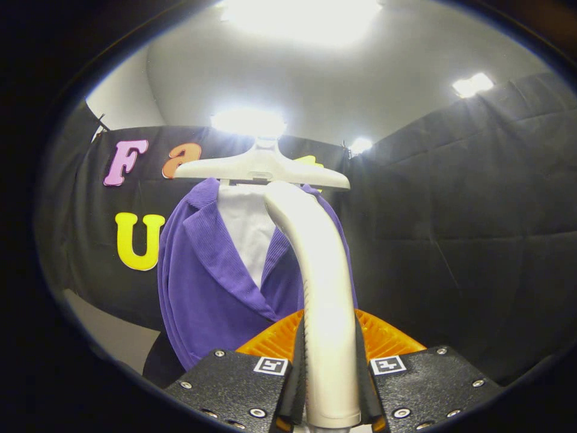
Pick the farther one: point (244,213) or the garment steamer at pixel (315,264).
Point (244,213).
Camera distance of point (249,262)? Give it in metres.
0.326 m.
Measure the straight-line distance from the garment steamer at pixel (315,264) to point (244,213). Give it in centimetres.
25.7 cm.
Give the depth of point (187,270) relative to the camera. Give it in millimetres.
296 mm.
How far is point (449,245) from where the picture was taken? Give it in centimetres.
44.2 cm.
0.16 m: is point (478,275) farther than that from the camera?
Yes.
